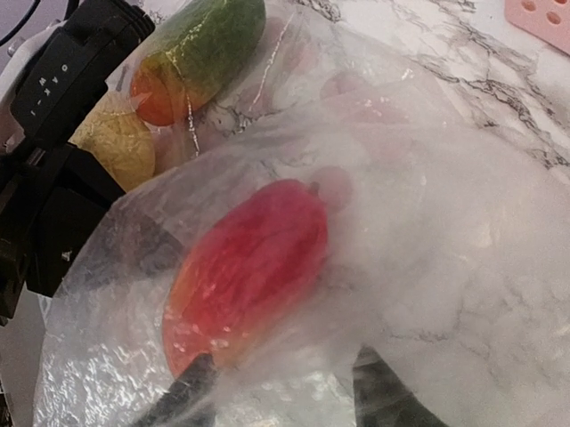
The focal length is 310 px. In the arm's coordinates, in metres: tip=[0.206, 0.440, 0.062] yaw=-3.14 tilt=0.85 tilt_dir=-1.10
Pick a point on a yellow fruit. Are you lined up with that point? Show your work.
Yellow fruit: at (111, 132)
Going straight down, the gripper lands at: (331, 342)
Error right in the image ≈ -0.130 m
Error up in the image ≈ 0.125 m
Image right, in the arm's axes = (cos(yaw), sin(yaw)) = (cos(-3.14), sin(-3.14)) = (-1.000, -0.002)
Image up, in the arm's axes = (-sin(yaw), cos(yaw)) = (0.002, -1.000)
Move = error right × image right + error up × image up = -0.130 × (-1.000, -0.002) + 0.125 × (0.002, -1.000) = (0.130, -0.125) m
Goal = tip + move = (0.206, 0.440) + (0.130, -0.125) = (0.336, 0.315) m
Distance to move = √(0.130² + (-0.125)²) = 0.180 m
Lined up (within 0.02 m)? 0.180 ≥ 0.02, so no
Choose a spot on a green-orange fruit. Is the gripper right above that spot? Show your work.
Green-orange fruit: at (202, 46)
Going straight down, the gripper lands at: (331, 342)
Error right in the image ≈ -0.062 m
Error up in the image ≈ 0.173 m
Image right, in the arm's axes = (cos(yaw), sin(yaw)) = (cos(-3.14), sin(-3.14)) = (-1.000, -0.002)
Image up, in the arm's axes = (-sin(yaw), cos(yaw)) = (0.002, -1.000)
Move = error right × image right + error up × image up = -0.062 × (-1.000, -0.002) + 0.173 × (0.002, -1.000) = (0.062, -0.173) m
Goal = tip + move = (0.206, 0.440) + (0.062, -0.173) = (0.268, 0.267) m
Distance to move = √(0.062² + (-0.173)²) = 0.184 m
Lined up (within 0.02 m)? 0.184 ≥ 0.02, so no
